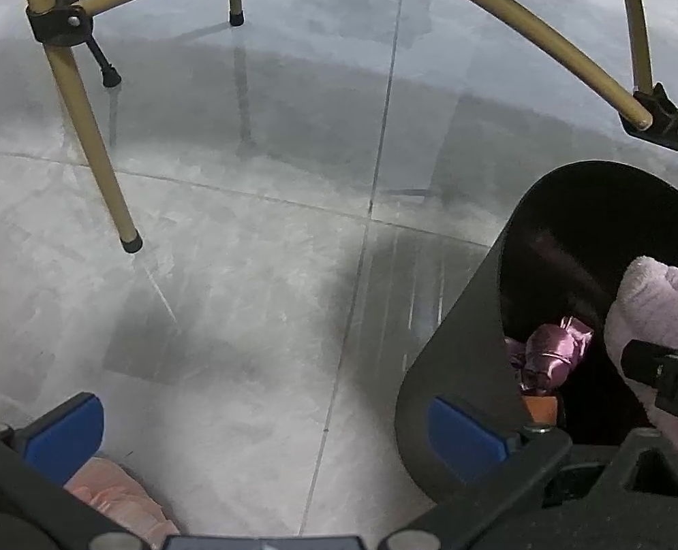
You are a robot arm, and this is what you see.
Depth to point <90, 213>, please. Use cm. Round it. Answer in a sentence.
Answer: The camera sees point <90, 213> at a depth of 55 centimetres.
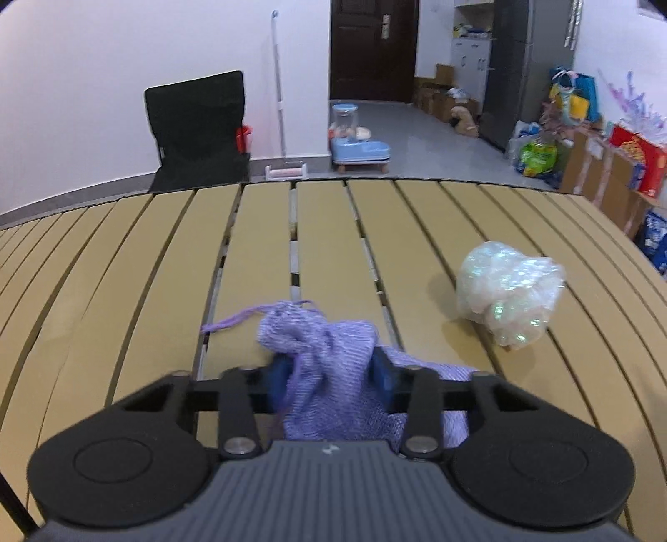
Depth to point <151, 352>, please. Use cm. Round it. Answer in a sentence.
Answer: The camera sees point <151, 352> at a depth of 17 centimetres.
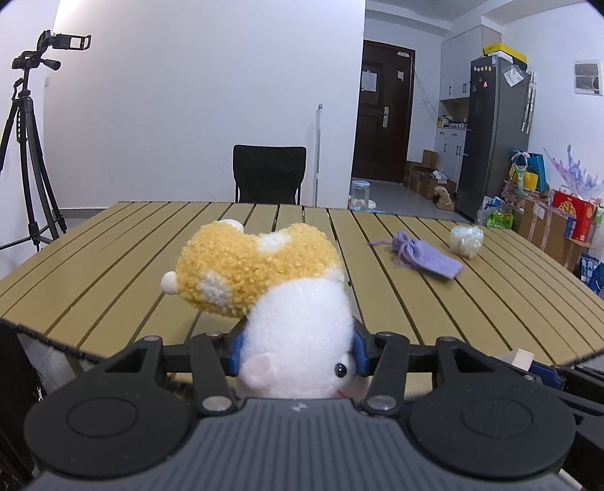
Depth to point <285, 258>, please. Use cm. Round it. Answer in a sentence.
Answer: The camera sees point <285, 258> at a depth of 14 centimetres.
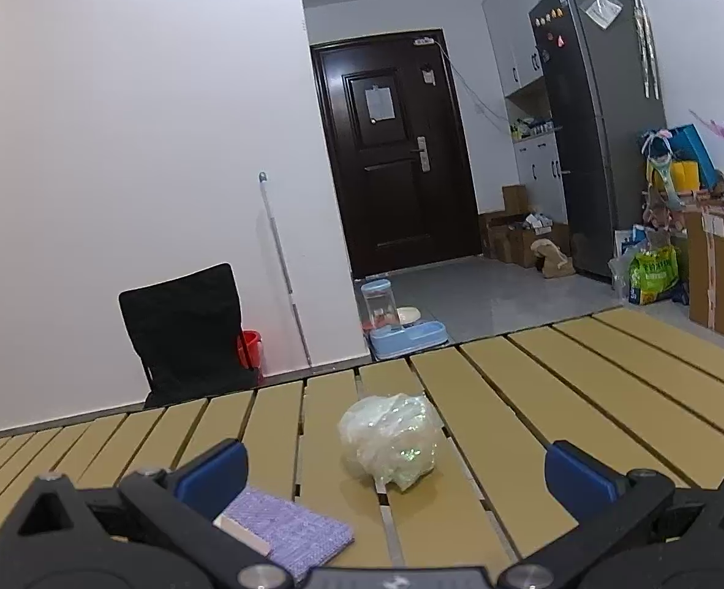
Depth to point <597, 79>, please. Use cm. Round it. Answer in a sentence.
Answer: The camera sees point <597, 79> at a depth of 209 centimetres.
